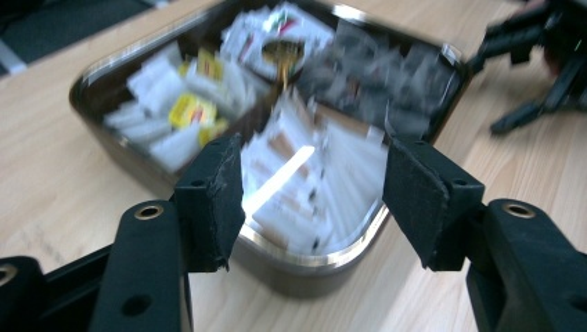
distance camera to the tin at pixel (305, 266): 0.15 m.
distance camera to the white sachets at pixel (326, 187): 0.20 m.
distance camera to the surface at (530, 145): 0.29 m.
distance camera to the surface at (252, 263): 0.18 m.
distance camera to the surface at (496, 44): 0.30 m.
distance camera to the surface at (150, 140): 0.22 m.
